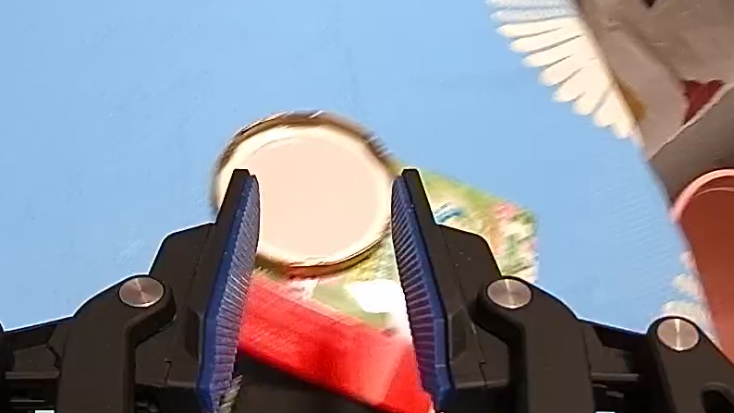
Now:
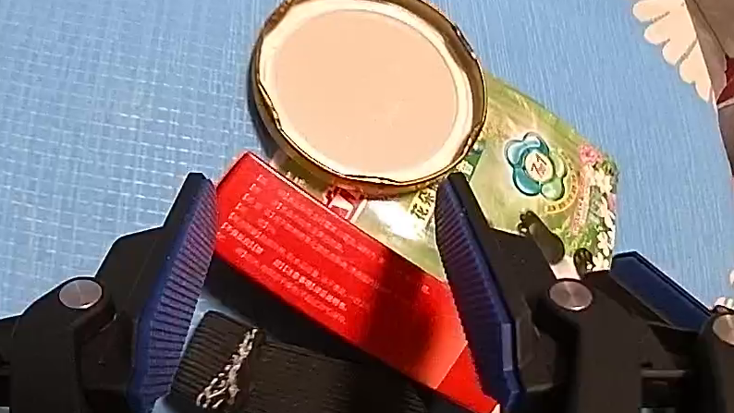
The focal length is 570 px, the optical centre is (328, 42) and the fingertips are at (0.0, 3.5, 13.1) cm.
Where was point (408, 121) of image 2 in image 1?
[339, 214]
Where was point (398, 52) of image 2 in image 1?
[325, 164]
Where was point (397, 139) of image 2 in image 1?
[332, 230]
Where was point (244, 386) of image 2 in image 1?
out of view
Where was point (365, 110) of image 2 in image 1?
[305, 212]
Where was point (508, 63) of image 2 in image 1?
[424, 150]
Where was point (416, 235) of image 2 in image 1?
[358, 298]
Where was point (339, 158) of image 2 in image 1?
[290, 250]
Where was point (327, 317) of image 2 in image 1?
[288, 364]
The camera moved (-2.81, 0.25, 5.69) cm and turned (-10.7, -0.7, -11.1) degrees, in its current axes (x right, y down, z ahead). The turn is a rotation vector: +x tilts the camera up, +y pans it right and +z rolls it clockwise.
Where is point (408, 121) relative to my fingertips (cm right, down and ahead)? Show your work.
In image 1: (339, 214)
Lens distortion: small
Without the rotation = (339, 214) rotated by (10.7, 0.7, 11.1) degrees = (323, 103)
Shift in x = 323 − 408 = -85 px
Pixels from centre = 323 − 328 = -5 px
Depth = (focal length × move right − pixels from centre × move ahead) ÷ shift = (570 × (-2.81) − (-5) × 5.69) ÷ (-85) = (-1601.7 − (-28.45)) ÷ (-85) = -1573.25 ÷ (-85) = 18.5 cm
Right of the camera = (x − centre x) × depth ÷ focal length = (408 − 328) × 18.5 ÷ 570 = 2.6 cm
Down from the camera = (y − centre y) × depth ÷ focal length = (121 − 42) × 18.5 ÷ 570 = 2.6 cm
Offset = (right, down, depth) − fingertips = (2.6, 2.6, 18.5) − (0.0, 3.5, 13.1) = (2.6, -0.9, 5.4) cm
Between the fingers? no
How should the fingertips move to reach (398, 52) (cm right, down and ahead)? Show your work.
In image 1: (325, 164)
Lens distortion: small
Without the rotation = (325, 164) rotated by (10.7, 0.7, 11.1) degrees = (319, 54)
Shift in x = 319 − 398 = -79 px
Pixels from centre = 319 − 328 = -9 px
Depth = (focal length × move right − pixels from centre × move ahead) ÷ shift = (570 × (-2.81) − (-9) × 5.69) ÷ (-79) = (-1601.7 − (-51.21)) ÷ (-79) = -1550.49 ÷ (-79) = 19.6 cm
Right of the camera = (x − centre x) × depth ÷ focal length = (398 − 328) × 19.6 ÷ 570 = 2.4 cm
Down from the camera = (y − centre y) × depth ÷ focal length = (52 − 42) × 19.6 ÷ 570 = 0.3 cm
Offset = (right, down, depth) − fingertips = (2.4, 0.3, 19.6) − (0.0, 3.5, 13.1) = (2.4, -3.2, 6.5) cm
Between the fingers? no
